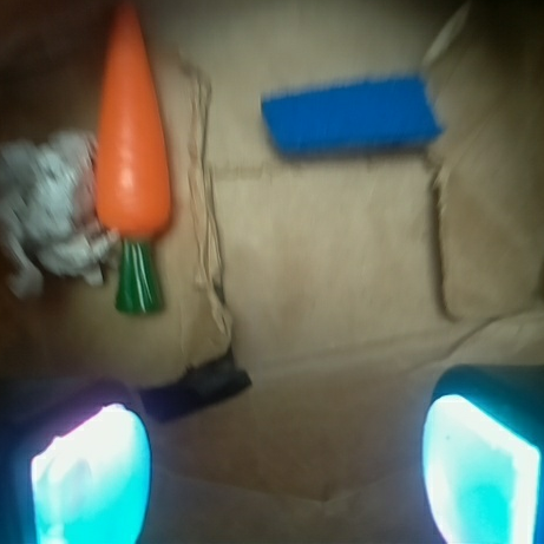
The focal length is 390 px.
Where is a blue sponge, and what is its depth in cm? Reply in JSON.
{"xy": [349, 116], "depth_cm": 15.6}
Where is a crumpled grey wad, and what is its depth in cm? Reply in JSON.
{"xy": [41, 209], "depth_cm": 13.7}
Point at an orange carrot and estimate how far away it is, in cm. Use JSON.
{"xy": [132, 143], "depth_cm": 15.0}
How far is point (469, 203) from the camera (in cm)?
17.9
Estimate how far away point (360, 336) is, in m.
0.183
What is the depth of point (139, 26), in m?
0.156
